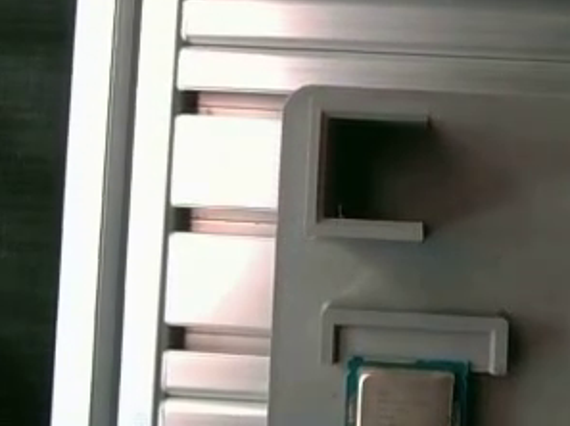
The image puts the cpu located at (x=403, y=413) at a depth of 23.3 centimetres.
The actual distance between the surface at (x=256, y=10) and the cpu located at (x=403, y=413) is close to 14.1 centimetres.
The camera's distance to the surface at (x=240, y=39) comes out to 26.3 centimetres.
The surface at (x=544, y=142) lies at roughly 23.8 centimetres from the camera.
